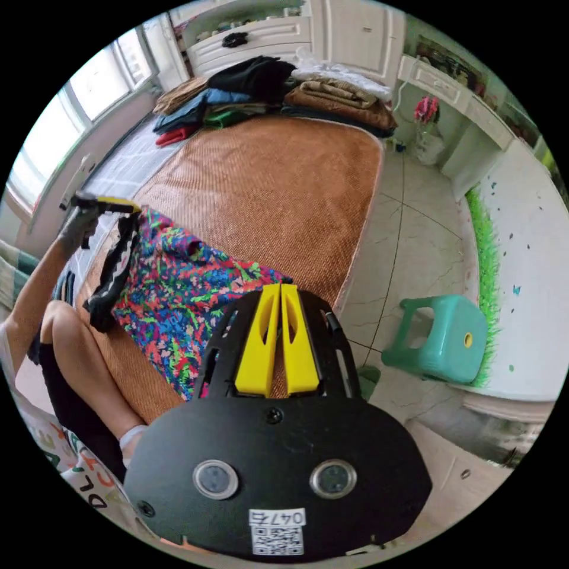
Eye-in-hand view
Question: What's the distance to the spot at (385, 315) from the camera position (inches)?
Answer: 33.2 in

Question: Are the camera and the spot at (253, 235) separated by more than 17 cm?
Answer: yes

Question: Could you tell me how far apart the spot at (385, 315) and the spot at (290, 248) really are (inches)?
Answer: 31.8 in

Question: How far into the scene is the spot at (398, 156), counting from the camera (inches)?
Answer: 46.1 in

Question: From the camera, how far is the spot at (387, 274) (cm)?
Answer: 89.8 cm

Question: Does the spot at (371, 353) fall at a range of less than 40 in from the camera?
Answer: yes

